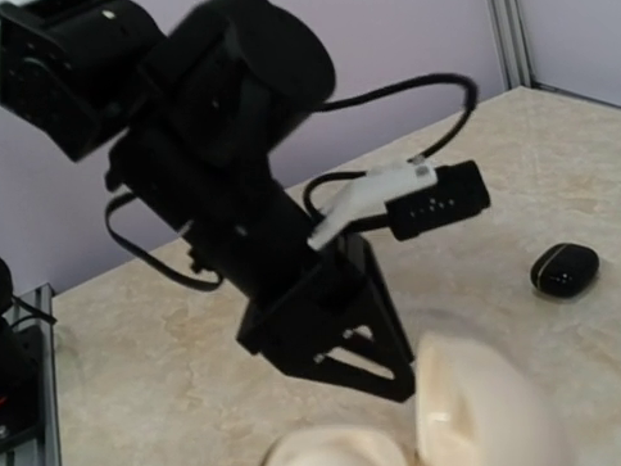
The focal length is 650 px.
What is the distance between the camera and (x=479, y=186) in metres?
0.325

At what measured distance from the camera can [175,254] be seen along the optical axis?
2.514 ft

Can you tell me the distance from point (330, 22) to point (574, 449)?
0.644 metres

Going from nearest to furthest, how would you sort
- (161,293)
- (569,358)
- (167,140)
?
(167,140)
(569,358)
(161,293)

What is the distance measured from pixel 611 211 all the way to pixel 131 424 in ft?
1.496

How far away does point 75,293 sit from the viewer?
2.490 ft

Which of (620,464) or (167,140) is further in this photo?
(620,464)

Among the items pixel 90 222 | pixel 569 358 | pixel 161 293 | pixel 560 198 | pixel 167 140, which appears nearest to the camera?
pixel 167 140

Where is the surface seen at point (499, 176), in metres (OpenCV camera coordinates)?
(0.203, -0.061, 0.686)

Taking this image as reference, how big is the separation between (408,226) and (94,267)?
607 mm

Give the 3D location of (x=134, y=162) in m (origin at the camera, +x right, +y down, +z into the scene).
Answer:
(-0.087, -0.035, 0.317)

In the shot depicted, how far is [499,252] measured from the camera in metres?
0.561

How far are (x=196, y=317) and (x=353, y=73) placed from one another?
0.427 m

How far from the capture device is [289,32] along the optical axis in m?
0.292

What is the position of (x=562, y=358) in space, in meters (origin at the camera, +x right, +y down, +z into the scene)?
(0.172, 0.086, 0.424)

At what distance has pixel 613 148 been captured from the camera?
665 millimetres

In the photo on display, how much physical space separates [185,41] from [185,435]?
0.308 m

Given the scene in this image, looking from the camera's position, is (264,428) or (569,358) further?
(264,428)

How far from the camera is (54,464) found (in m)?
0.489

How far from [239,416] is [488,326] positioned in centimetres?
19.8

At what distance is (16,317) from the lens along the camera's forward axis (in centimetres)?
75.7

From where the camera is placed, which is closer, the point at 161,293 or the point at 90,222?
the point at 161,293

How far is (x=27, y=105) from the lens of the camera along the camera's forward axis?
0.317m
